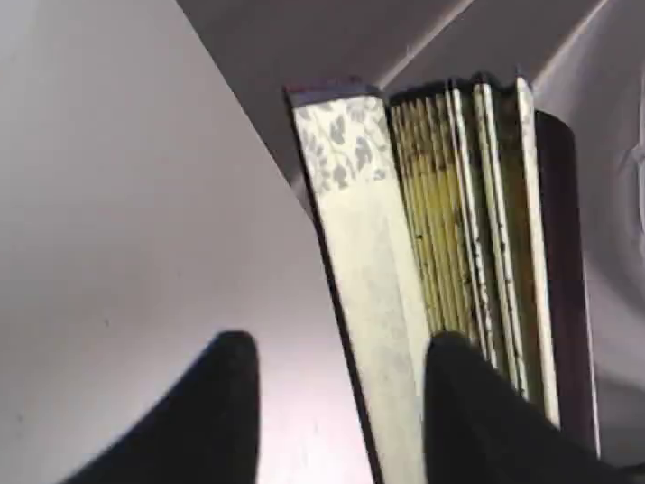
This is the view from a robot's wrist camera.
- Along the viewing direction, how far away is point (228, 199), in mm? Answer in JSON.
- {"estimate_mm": 510}
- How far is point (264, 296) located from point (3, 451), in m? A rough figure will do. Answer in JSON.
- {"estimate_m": 0.27}
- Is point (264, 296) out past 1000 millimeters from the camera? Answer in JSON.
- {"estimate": false}
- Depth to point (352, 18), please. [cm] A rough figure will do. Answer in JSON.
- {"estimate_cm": 140}
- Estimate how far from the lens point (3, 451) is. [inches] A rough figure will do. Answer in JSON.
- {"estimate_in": 11}
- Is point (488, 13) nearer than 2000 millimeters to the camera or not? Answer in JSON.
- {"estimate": true}
